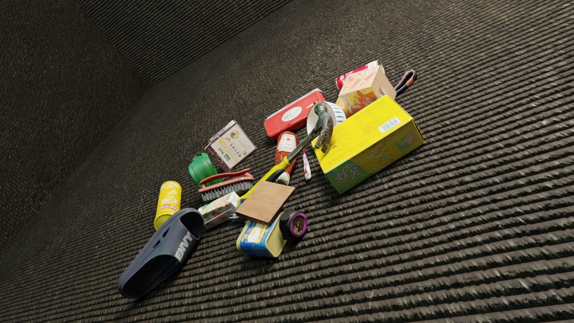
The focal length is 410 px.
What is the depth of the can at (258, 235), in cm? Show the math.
Edges: (236, 240), (286, 240)
True size parallel to the image plane ~ 10.5 cm
Size in the image = 286 - 236 = 50 px
Distance from the camera = focal length * true size / size in the image = 410 * 10.5 / 50 = 86.1 cm
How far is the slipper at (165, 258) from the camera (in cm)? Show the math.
Edges: (198, 210), (128, 298)
True size parallel to the image plane ~ 27.3 cm
Size in the image = sqrt((198 - 128)**2 + (298 - 210)**2) = 112 px
Distance from the camera = focal length * true size / size in the image = 410 * 27.3 / 112 = 99.9 cm
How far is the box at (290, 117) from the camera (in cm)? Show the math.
Edges: (266, 132), (325, 98)
True size parallel to the image plane ~ 20.6 cm
Size in the image = sqrt((325 - 266)**2 + (132 - 98)**2) = 68 px
Distance from the camera = focal length * true size / size in the image = 410 * 20.6 / 68 = 124.2 cm
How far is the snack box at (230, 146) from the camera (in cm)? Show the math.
Edges: (213, 159), (245, 133)
True size parallel to the image plane ~ 12.8 cm
Size in the image = sqrt((245 - 213)**2 + (159 - 133)**2) = 41 px
Distance from the camera = focal length * true size / size in the image = 410 * 12.8 / 41 = 128.0 cm
